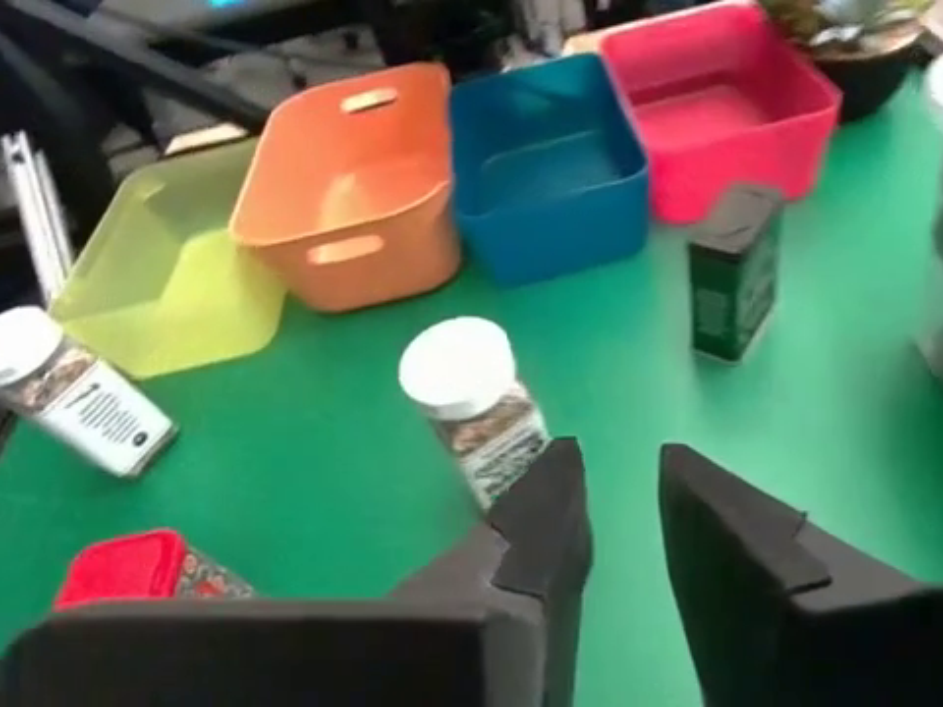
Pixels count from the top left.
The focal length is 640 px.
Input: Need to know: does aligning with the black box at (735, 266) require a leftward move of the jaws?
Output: Nope
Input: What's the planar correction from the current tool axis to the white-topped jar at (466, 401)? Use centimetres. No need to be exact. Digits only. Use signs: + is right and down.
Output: [-5, 5]
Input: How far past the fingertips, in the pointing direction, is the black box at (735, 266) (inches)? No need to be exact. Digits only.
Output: 8
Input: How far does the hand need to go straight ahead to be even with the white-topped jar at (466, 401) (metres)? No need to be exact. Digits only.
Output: 0.13
